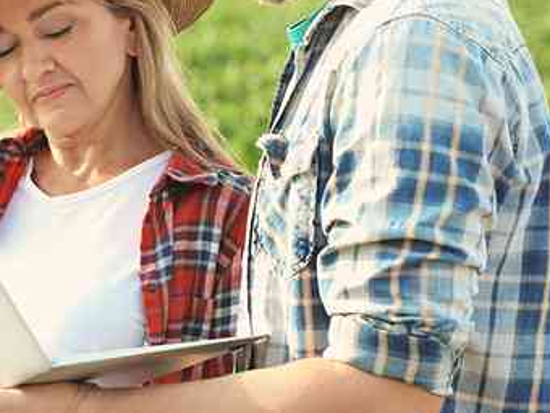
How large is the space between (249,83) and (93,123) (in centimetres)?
1194

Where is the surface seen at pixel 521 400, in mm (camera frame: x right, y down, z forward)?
(281, 222, 1780)

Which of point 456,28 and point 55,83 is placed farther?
point 55,83

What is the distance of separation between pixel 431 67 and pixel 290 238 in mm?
260

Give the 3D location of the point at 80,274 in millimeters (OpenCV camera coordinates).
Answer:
(-292, 103, 2245)

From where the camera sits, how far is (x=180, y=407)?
1.71 m

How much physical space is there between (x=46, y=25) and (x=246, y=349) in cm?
67

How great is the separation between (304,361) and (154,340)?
0.57m

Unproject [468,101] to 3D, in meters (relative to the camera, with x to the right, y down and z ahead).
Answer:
(0.20, -0.11, 1.59)

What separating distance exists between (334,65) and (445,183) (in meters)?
0.21

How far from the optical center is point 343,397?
1.62 meters

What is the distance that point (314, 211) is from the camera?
1682 mm

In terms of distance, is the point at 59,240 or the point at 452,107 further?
the point at 59,240

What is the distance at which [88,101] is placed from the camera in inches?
89.2

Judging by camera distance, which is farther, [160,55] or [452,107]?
[160,55]

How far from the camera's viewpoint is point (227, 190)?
7.49 feet

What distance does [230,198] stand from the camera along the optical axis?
89.7 inches

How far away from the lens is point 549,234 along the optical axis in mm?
1752

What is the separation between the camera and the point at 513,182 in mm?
1686

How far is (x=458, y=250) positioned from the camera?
5.15 ft

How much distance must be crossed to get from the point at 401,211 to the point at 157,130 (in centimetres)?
86
